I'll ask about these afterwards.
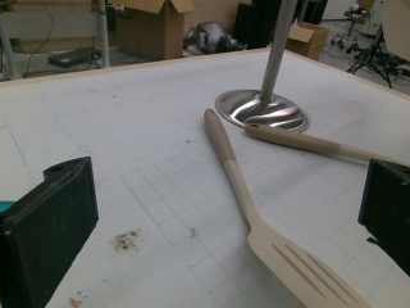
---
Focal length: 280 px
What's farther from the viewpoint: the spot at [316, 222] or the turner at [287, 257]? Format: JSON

{"estimate": "spot at [316, 222]"}

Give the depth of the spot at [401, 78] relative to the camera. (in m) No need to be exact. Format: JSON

{"estimate_m": 2.90}

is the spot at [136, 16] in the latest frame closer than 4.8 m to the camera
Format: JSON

{"estimate": true}

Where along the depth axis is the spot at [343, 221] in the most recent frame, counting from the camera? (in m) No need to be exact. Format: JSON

{"estimate_m": 0.27}

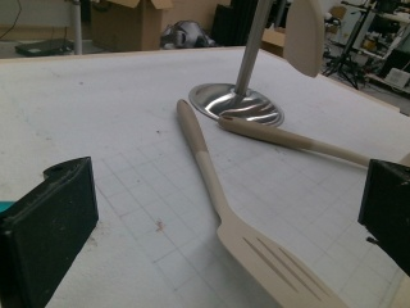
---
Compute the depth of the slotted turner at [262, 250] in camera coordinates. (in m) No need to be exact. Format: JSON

{"estimate_m": 0.18}

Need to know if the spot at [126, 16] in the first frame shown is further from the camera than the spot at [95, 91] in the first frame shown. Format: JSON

{"estimate": true}

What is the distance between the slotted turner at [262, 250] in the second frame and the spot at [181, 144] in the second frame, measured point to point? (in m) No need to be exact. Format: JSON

{"estimate_m": 0.17}

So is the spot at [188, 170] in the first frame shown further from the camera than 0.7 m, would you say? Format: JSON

{"estimate": false}

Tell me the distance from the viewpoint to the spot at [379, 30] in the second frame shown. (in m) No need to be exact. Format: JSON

{"estimate_m": 3.65}

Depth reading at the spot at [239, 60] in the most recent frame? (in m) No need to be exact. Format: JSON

{"estimate_m": 0.64}

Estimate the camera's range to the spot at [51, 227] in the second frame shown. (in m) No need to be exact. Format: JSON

{"estimate_m": 0.07}

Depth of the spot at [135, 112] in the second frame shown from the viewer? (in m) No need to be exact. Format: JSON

{"estimate_m": 0.35}

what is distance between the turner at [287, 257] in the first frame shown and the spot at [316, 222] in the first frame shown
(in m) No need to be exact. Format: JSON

{"estimate_m": 0.09}

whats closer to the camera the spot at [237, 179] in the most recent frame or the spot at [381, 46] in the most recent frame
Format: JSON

{"estimate": "spot at [237, 179] in the most recent frame"}

